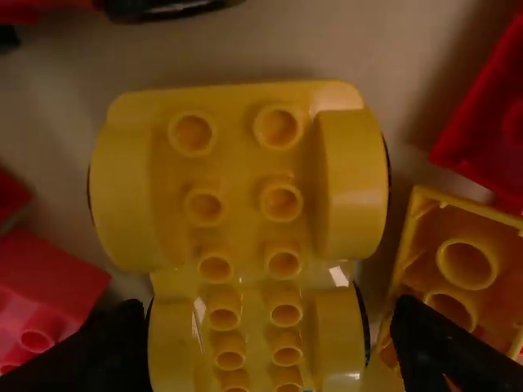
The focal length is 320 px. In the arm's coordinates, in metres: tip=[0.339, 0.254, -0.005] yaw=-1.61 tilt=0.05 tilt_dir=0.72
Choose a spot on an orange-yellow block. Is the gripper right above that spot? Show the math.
Orange-yellow block: pixel (466, 265)
Where the gripper would land: (270, 314)
Error right in the picture ≈ 0.051 m
Error up in the picture ≈ 0.021 m
Picture right, in the arm's axes = (cos(yaw), sin(yaw)) = (cos(-1.61), sin(-1.61)) = (-0.039, -0.999)
Picture up, in the arm's axes = (-sin(yaw), cos(yaw)) = (0.999, -0.039)
Move = error right · picture right + error up · picture up = 0.051 · (-0.039, -0.999) + 0.021 · (0.999, -0.039) = (0.019, -0.052) m
New position = tip + move = (0.339, 0.254) + (0.019, -0.052) = (0.358, 0.202) m
Length of the move = √(0.019² + (-0.052)²) = 0.055 m
Lined up (within 0.02 m)? 0.055 ≥ 0.02, so no
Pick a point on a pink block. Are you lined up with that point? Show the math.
Pink block: pixel (45, 286)
Where the gripper would land: (270, 314)
Error right in the picture ≈ -0.063 m
Error up in the picture ≈ 0.012 m
Picture right, in the arm's axes = (cos(yaw), sin(yaw)) = (cos(-1.61), sin(-1.61)) = (-0.039, -0.999)
Picture up, in the arm's axes = (-sin(yaw), cos(yaw)) = (0.999, -0.039)
Move = error right · picture right + error up · picture up = -0.063 · (-0.039, -0.999) + 0.012 · (0.999, -0.039) = (0.014, 0.062) m
New position = tip + move = (0.339, 0.254) + (0.014, 0.062) = (0.353, 0.316) m
Length of the move = √(0.014² + 0.062²) = 0.064 m
Lined up (within 0.02 m)? 0.064 ≥ 0.02, so no
